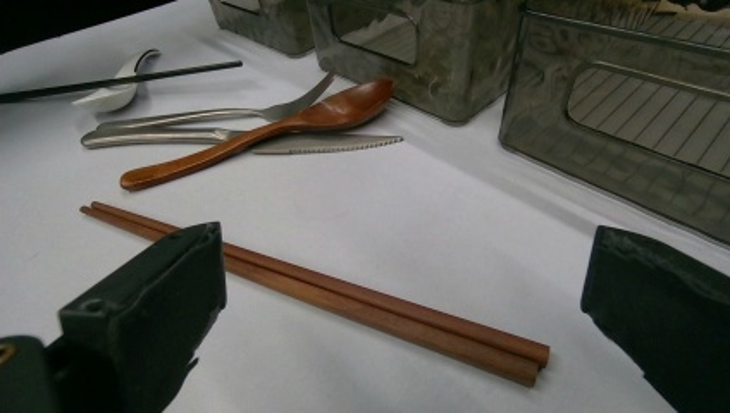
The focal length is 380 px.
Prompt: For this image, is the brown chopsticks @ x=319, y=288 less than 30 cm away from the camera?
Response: Yep.

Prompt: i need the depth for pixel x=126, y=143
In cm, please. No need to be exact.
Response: 27 cm.

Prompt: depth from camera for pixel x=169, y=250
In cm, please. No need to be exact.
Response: 7 cm.

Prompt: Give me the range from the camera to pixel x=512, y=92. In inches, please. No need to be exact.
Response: 8 in.

